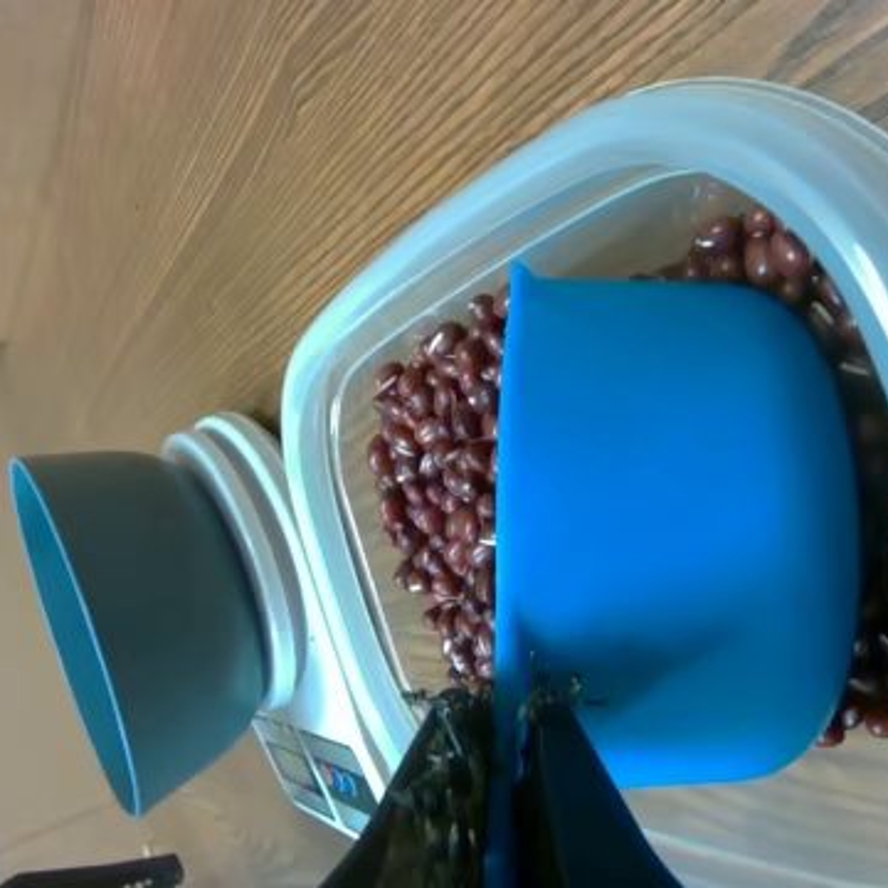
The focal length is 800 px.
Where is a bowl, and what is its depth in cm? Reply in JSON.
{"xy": [139, 571], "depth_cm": 30.5}
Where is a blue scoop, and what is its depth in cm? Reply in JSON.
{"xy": [674, 464], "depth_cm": 10.4}
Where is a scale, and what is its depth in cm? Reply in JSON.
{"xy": [319, 748], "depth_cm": 38.5}
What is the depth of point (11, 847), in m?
0.989
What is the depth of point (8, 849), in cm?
98.7
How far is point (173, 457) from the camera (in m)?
0.375
